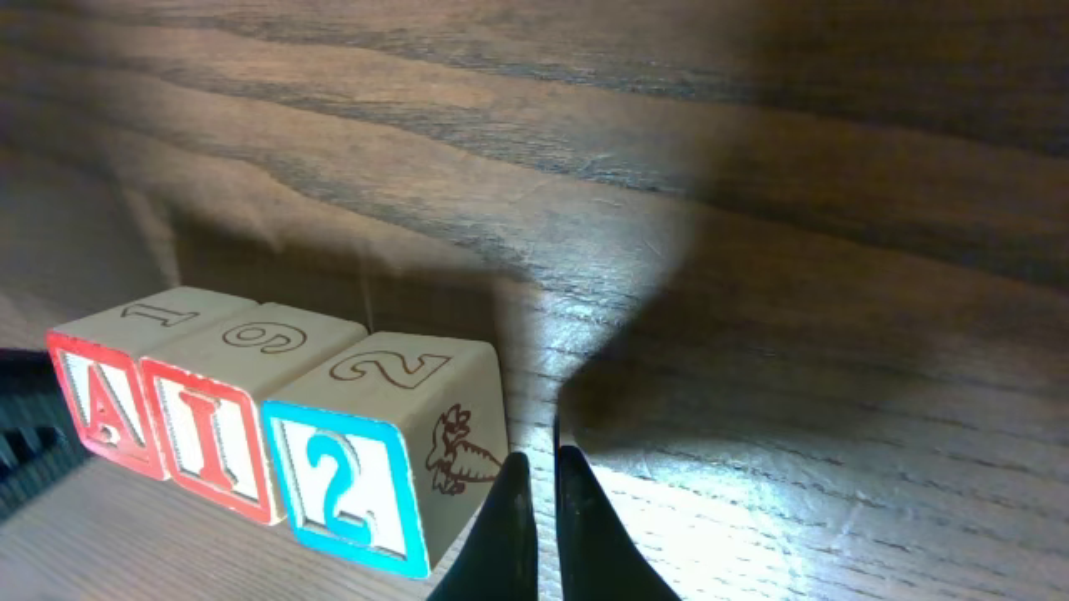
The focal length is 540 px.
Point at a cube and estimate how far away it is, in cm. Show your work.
Location: (97, 344)
Edges: (86, 446), (166, 290)
Span in the image = √((166 - 86)² + (446 - 290)²) = 175 px
True span ≈ 3.7 cm
Distance = focal length · true span / span in the image = 540 · 3.7 / 175 = 11.4 cm
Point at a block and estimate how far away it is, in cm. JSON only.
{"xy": [212, 374], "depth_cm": 9.4}
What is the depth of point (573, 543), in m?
0.06
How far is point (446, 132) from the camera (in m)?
0.09
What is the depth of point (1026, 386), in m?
0.07
